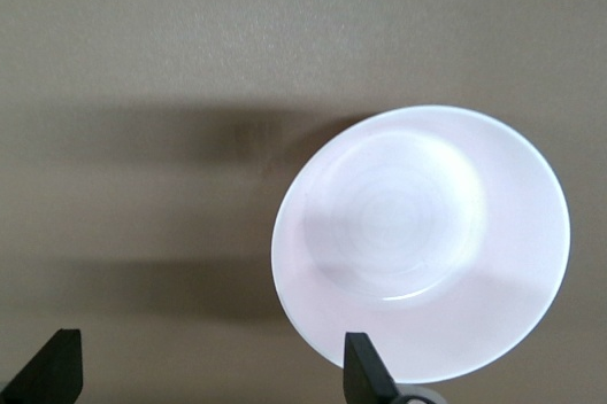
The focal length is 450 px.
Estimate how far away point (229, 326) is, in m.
0.234
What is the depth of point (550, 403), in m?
0.240
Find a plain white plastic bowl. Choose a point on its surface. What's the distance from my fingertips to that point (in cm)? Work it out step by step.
Where the fingertips would meet: pixel (214, 340), depth ≈ 16.4 cm
Plain white plastic bowl: pixel (421, 237), depth ≈ 21.6 cm
Forward = object depth − fingertip depth = 21.6 − 16.4 = 5.2 cm
Right of the fingertips ≈ 9.7 cm
Down from the fingertips ≈ -3.1 cm
Distance = √(forward² + right² + down²) = √(5.2² + 9.7² + (-3.1)²) = 11.4 cm
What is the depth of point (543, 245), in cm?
18.6
